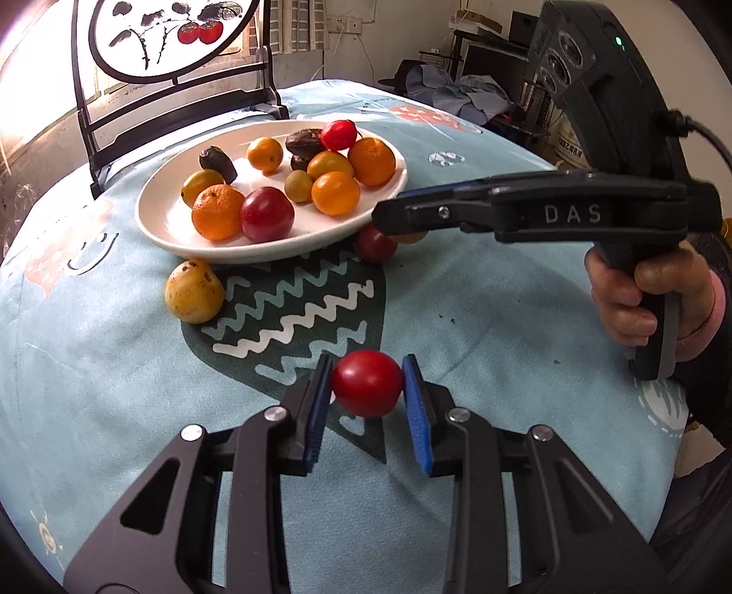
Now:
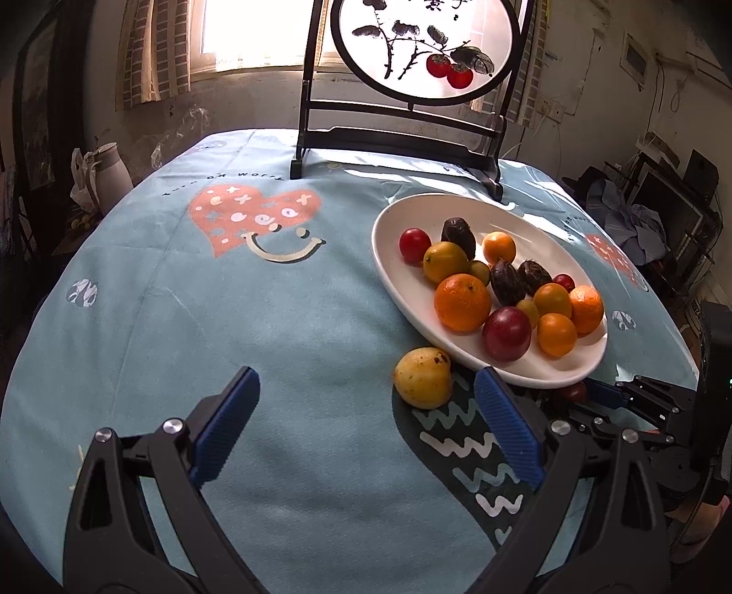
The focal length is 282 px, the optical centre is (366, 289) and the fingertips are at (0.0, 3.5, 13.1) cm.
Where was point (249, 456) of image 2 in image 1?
[99, 433]
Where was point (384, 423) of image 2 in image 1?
[179, 352]
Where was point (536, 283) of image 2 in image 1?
[310, 162]
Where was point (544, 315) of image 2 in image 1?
[315, 182]
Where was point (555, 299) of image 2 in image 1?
[327, 164]
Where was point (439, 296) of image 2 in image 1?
[193, 218]
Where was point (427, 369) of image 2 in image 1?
[178, 280]
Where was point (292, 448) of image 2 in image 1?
[118, 409]
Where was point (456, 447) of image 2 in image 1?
[251, 344]
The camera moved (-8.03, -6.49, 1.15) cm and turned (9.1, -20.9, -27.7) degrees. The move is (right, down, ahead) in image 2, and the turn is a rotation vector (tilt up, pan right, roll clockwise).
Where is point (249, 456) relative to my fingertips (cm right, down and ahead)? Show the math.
Same point in image 1: (99, 433)
Lens distortion: too large to triangulate
Estimated depth: about 12.9 cm
Right of the camera: about -6.6 cm
Down from the camera: about 9.4 cm
Offset = (right, down, depth) - fingertips = (-6.6, 9.4, 12.9) - (0.0, 3.5, 13.1) = (-6.6, 5.9, -0.2) cm
Between the fingers? no
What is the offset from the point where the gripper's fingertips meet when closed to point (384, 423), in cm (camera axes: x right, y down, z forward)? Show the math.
Same point in image 1: (179, 352)
Lens distortion: too large to triangulate
Estimated depth: about 16.0 cm
Right of the camera: about 1.1 cm
Down from the camera: about 8.3 cm
Offset = (right, down, depth) - fingertips = (1.1, 8.3, 16.0) - (0.0, 3.5, 13.1) = (1.1, 4.8, 2.9) cm
Between the fingers? no
